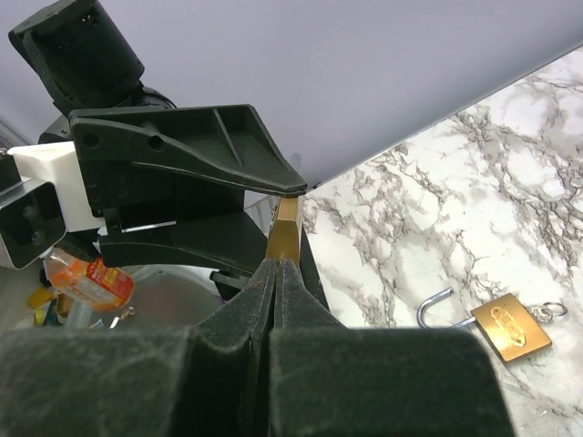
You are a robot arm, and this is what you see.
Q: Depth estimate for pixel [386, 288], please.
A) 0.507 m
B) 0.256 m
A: A
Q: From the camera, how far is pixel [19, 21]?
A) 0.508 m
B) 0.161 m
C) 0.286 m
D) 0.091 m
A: A
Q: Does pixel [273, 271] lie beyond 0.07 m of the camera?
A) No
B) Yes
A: B
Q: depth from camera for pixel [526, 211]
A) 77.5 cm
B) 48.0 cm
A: B
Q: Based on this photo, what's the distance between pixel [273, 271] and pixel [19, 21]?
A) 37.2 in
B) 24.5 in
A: B
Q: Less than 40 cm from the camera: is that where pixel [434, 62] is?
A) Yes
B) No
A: B
